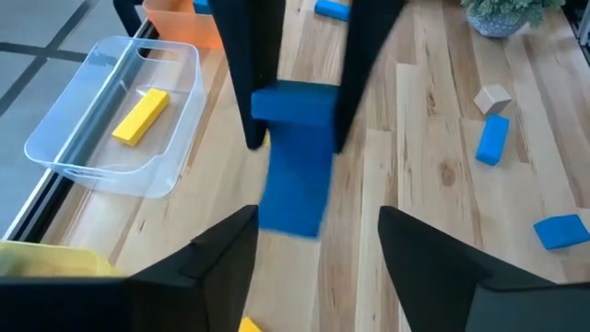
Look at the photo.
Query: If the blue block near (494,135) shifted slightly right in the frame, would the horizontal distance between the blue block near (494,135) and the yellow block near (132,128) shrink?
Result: no
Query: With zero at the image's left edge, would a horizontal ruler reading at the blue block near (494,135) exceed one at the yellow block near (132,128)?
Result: yes
